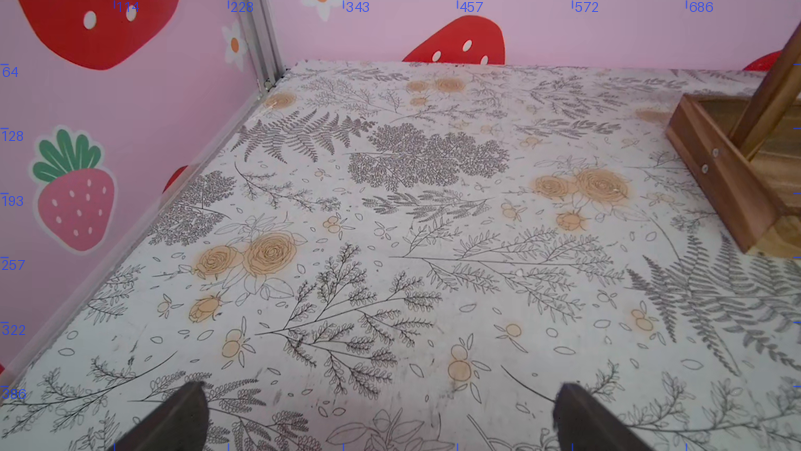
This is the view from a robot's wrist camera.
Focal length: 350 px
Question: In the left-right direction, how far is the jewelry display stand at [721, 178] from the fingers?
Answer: The horizontal offset in the image from the tool tip to the jewelry display stand at [721, 178] is 242 millimeters to the right.

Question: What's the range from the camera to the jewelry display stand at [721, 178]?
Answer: The range from the camera to the jewelry display stand at [721, 178] is 257 millimeters.

